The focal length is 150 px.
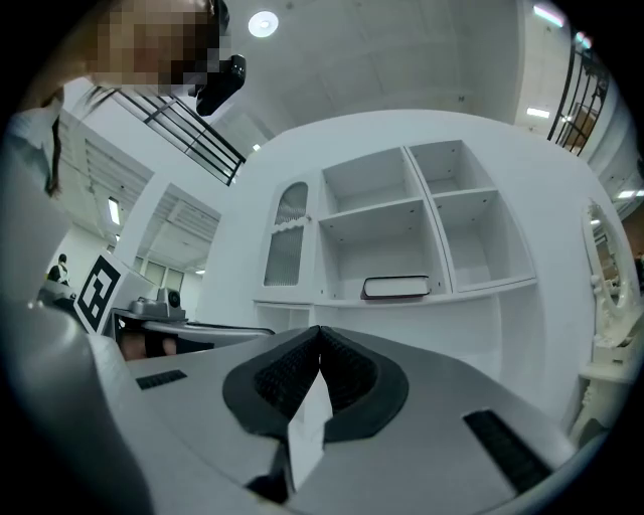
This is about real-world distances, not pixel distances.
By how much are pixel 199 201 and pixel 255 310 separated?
1894 mm

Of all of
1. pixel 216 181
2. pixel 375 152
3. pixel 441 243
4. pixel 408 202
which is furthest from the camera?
pixel 216 181

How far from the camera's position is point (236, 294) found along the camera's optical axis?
1.044 metres

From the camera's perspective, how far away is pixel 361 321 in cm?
61.9

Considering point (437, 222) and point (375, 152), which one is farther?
point (375, 152)

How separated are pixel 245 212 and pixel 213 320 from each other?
1074 mm

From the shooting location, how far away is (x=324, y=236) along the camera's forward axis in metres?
0.626

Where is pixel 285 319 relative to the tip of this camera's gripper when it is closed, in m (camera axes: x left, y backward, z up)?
(0.169, -0.570, -0.258)

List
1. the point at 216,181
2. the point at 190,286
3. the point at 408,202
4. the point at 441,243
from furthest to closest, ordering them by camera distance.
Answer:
the point at 190,286
the point at 216,181
the point at 408,202
the point at 441,243

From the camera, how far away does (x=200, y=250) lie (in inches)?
137.44

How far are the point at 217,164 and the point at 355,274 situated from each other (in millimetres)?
2817

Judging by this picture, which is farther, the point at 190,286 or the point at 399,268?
the point at 190,286

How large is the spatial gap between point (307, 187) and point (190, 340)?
731 mm

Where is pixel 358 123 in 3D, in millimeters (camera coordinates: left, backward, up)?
(-346, -1166, 1250)

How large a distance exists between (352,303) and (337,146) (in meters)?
1.265

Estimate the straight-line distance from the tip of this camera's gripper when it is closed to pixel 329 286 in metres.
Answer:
0.504

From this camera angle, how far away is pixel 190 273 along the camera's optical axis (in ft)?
17.605

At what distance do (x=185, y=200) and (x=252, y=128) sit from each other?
2.612 m

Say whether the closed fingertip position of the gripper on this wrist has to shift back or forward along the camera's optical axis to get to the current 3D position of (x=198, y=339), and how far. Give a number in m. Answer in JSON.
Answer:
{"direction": "back", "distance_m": 0.023}

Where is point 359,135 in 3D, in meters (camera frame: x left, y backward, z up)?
(-0.311, -1.062, 0.993)

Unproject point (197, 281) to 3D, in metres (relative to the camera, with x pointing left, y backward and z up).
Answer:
(5.530, -5.577, -1.208)

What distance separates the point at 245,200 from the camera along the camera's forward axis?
1557 mm

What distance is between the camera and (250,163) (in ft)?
7.021

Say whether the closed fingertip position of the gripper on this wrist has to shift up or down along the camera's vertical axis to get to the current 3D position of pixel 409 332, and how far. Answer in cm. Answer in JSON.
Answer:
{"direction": "down", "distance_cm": 25.9}

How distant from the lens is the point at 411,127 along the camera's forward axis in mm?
853

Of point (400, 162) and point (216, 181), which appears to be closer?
point (400, 162)

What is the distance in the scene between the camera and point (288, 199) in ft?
2.444
